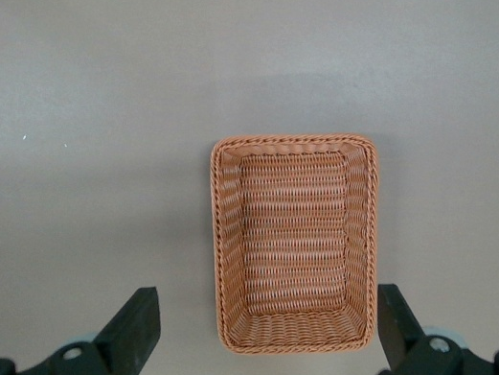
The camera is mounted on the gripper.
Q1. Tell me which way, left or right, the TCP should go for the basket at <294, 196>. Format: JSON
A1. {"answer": "right"}

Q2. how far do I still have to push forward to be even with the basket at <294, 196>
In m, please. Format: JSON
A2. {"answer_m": 0.433}

